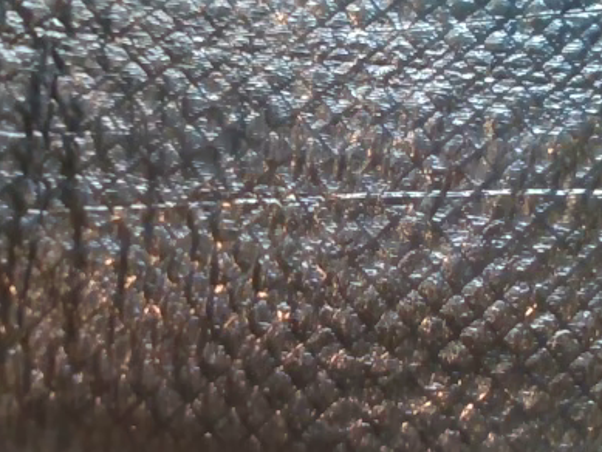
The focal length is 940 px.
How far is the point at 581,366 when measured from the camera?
0.27 metres

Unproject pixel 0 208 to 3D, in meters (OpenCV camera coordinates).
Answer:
(-0.083, -0.005, 0.257)

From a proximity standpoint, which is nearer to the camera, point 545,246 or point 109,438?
point 109,438

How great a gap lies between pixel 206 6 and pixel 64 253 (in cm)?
8.7

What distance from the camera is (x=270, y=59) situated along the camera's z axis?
0.929 feet

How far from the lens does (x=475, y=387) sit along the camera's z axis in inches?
10.39

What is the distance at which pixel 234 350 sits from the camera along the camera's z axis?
10.14 inches

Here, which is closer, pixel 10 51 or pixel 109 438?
pixel 109 438

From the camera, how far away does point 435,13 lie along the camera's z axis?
0.30 metres

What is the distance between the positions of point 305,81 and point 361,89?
17 mm

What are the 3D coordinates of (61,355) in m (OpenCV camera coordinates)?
(-0.065, 0.035, 0.251)

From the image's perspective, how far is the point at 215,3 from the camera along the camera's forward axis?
0.941ft

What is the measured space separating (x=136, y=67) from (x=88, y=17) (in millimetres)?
21

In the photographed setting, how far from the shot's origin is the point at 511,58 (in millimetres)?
294

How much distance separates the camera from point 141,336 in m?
0.26

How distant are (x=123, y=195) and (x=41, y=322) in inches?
1.65

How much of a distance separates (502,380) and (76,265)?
0.400 feet

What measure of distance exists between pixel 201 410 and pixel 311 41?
115 mm

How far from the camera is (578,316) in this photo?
273 millimetres

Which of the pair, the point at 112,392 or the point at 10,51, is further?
the point at 10,51

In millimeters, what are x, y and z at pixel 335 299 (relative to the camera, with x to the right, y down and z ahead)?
(10, 21, 265)
